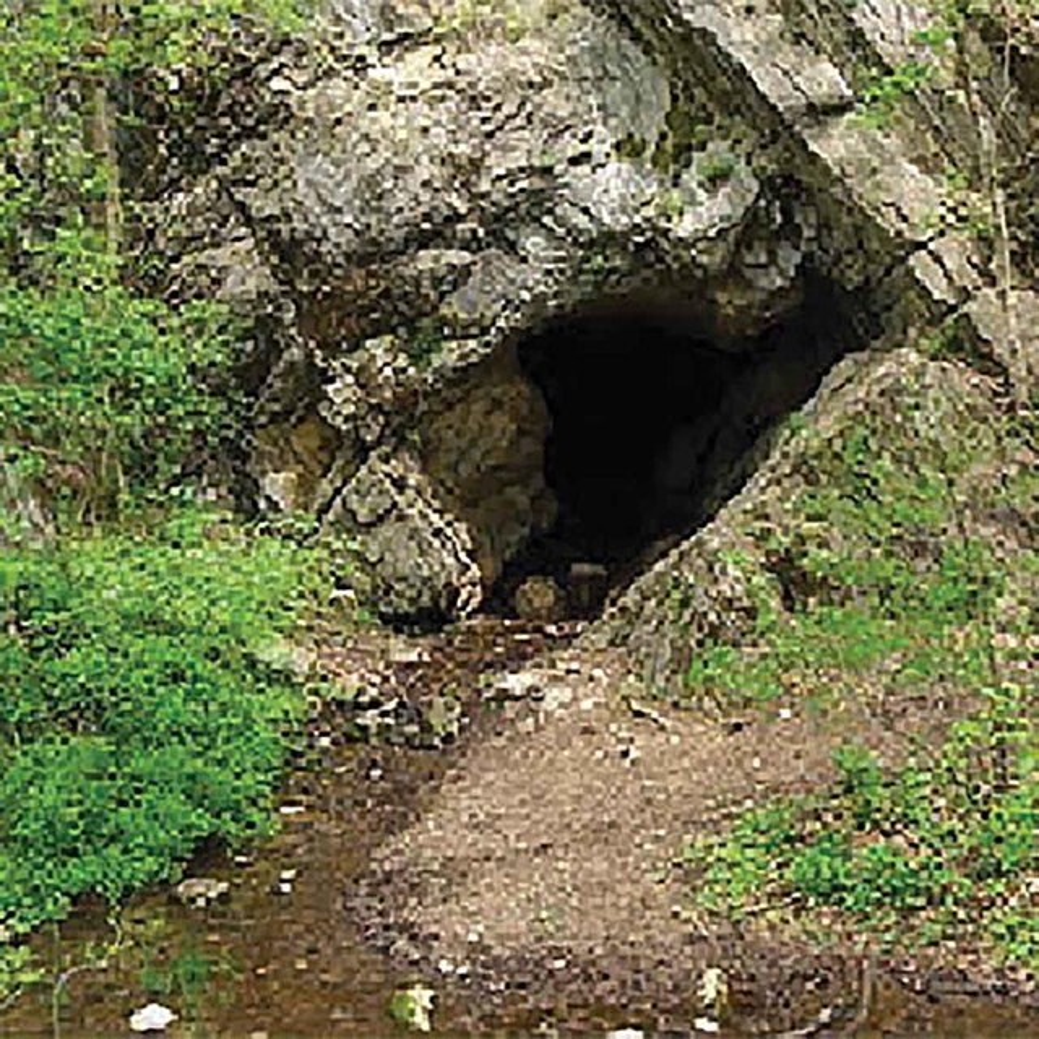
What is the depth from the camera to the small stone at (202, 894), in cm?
770.7
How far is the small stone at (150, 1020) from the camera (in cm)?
648.8
